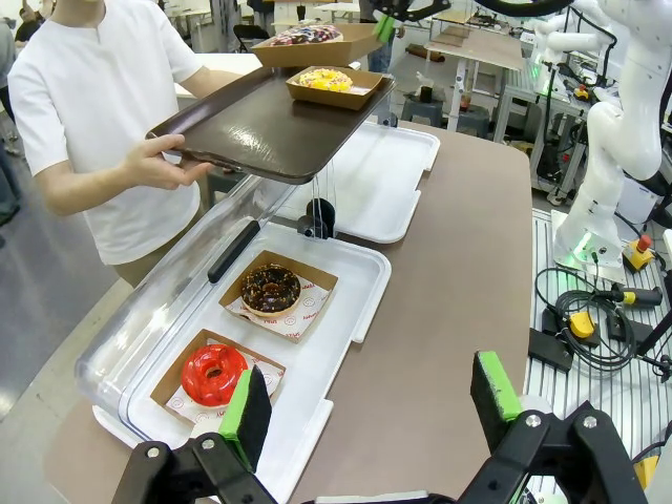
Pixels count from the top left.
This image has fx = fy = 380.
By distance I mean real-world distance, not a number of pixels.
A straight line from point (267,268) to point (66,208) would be 0.350 m long.
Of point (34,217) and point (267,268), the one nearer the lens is point (267,268).
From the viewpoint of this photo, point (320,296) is 0.597 m away.
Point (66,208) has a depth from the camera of 0.498 m.
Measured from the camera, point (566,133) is 2.362 m away.
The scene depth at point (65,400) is 1.276 m.
